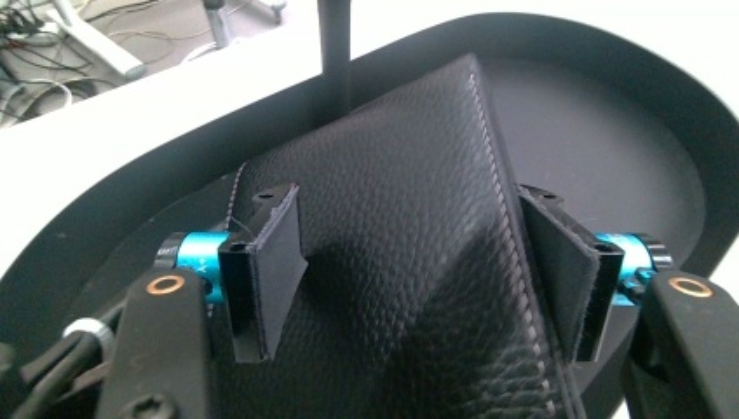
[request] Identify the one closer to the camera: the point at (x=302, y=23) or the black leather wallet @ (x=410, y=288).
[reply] black leather wallet @ (x=410, y=288)
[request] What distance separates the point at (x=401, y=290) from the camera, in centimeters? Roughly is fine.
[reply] 9
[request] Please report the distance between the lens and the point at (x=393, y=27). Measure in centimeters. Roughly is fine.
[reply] 27
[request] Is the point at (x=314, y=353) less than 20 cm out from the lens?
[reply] Yes
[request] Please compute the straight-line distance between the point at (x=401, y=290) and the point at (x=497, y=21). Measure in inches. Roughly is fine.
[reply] 7
